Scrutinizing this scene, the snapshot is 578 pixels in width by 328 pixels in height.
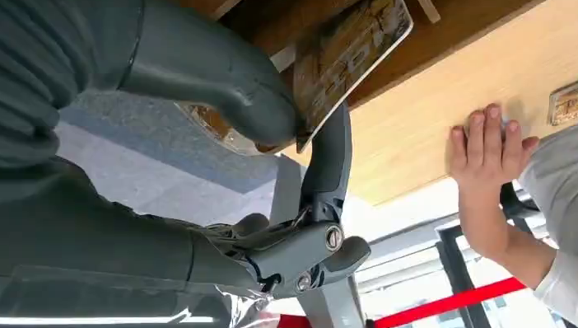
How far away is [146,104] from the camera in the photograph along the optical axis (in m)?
1.41

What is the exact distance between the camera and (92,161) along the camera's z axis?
1.66 metres

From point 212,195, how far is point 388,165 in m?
1.75

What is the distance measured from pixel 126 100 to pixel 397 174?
118.2cm

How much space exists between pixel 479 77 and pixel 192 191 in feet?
6.08

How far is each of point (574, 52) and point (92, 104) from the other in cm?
145.6

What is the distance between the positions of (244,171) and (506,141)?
5.277 ft

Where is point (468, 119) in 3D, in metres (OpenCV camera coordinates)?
(0.224, -0.055, 0.431)

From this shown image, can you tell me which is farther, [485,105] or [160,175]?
[160,175]

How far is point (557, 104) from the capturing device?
0.43 meters

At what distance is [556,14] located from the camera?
30.4 centimetres

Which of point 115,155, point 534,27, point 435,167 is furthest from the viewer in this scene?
point 115,155

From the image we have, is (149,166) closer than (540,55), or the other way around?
(540,55)

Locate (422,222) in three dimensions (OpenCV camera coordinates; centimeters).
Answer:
(125.1, 54.2, 327.4)

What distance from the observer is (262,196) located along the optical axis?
2.24 meters

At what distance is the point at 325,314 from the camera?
3.837 feet

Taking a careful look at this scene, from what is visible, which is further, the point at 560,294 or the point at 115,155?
the point at 115,155

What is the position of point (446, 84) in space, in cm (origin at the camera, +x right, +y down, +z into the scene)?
(16.7, -8.4, 36.7)

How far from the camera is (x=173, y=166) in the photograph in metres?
1.81

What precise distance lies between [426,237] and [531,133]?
3.06m

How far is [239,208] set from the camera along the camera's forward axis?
2.34m

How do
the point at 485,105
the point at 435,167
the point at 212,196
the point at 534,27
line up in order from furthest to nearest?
the point at 212,196 → the point at 435,167 → the point at 485,105 → the point at 534,27

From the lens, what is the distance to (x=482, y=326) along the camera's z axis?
299.9 cm
